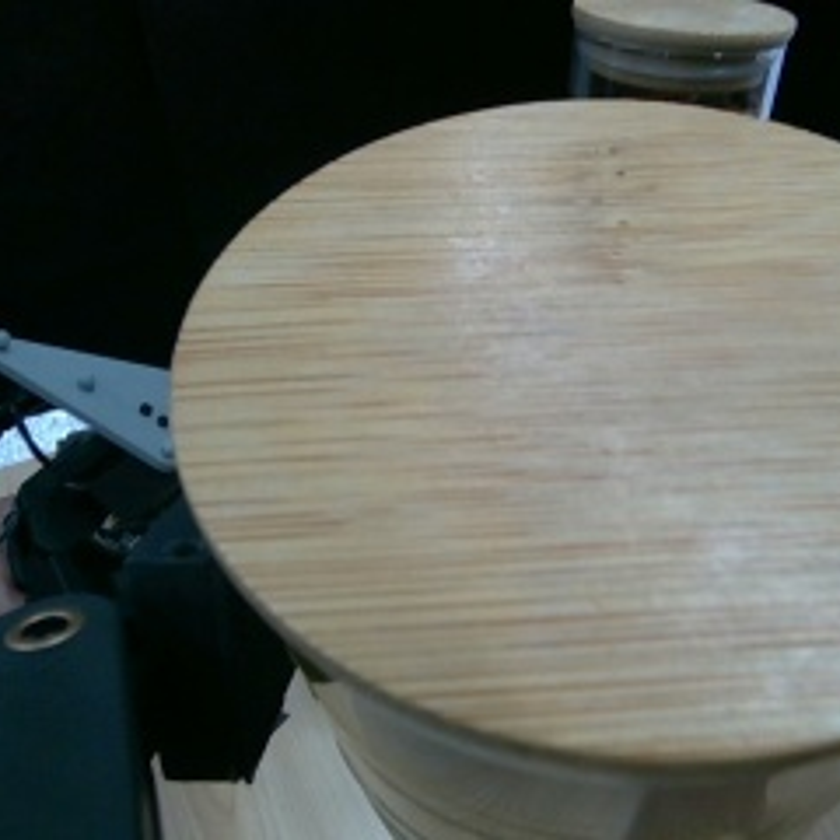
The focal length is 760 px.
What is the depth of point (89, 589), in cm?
27.8
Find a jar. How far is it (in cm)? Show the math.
Position in the image: (666, 50)
Edges: (576, 38), (781, 62)
Apparent span = sqrt((781 - 576)^2 + (62 - 38)^2) = 206 px
Real span ≈ 6.2 cm
Depth = focal length * real span / apparent span = 760 * 6.2 / 206 = 22.9 cm
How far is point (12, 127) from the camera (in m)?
1.003
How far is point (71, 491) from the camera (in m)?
0.283
